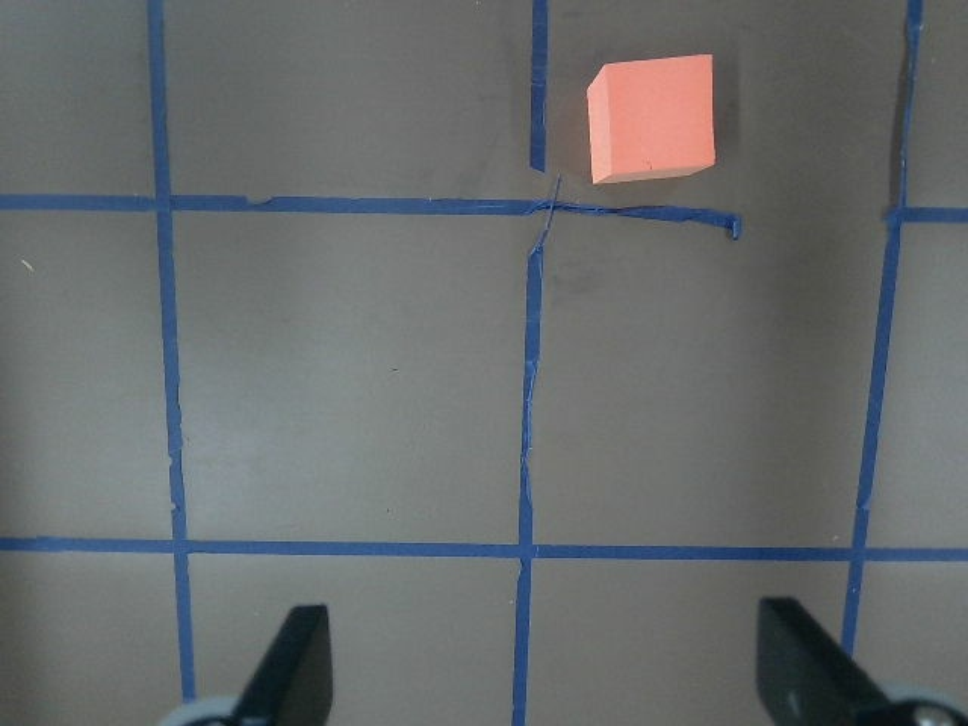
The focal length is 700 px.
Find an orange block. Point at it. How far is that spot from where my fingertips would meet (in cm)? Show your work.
Where the fingertips would meet: pixel (539, 618), depth ≈ 16.0 cm
Orange block: pixel (651, 106), depth ≈ 39.4 cm
Ahead = object depth − fingertip depth = 39.4 − 16.0 = 23.4 cm
Right of the fingertips ≈ 8.0 cm
Down from the fingertips ≈ -20.3 cm
Distance = √(ahead² + right² + down²) = √(23.4² + 8.0² + (-20.3)²) = 32.0 cm
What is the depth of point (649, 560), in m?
0.50
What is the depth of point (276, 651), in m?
0.12
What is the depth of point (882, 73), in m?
0.45
